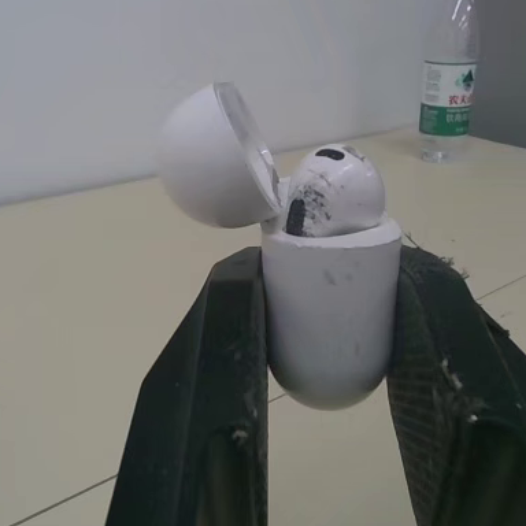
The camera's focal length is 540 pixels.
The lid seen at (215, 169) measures 1.5 centimetres across.
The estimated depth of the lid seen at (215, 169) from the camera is 7.2 centimetres.
